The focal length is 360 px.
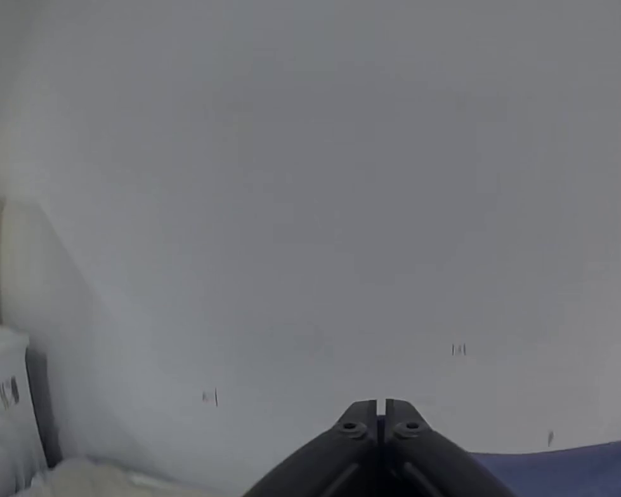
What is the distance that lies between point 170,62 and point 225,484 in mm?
1226

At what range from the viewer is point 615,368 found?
78.0cm

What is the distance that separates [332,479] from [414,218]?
0.83 metres

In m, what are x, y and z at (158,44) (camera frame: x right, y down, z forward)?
(-0.482, -0.601, 0.930)

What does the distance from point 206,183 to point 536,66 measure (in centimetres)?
97.1

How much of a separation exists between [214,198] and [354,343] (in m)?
0.51

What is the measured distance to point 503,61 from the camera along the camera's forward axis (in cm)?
81.2

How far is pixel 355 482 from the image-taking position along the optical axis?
0.08 metres

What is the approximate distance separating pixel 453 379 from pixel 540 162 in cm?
62.6

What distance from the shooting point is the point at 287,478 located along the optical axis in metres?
0.07

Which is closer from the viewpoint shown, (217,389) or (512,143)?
(512,143)

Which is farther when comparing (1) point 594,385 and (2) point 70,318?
(2) point 70,318

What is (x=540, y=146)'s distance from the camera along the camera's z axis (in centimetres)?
80.6

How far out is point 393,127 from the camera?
33.61 inches

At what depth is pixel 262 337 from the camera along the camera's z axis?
35.41 inches

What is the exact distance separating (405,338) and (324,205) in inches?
15.11

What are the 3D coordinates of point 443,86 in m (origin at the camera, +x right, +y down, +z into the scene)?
(0.335, -0.428, 0.835)

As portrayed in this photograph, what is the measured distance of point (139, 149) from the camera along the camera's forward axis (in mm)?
938

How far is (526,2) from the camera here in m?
0.79

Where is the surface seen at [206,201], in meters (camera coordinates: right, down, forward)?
(-0.271, -0.119, 0.914)

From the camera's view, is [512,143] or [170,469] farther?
[170,469]
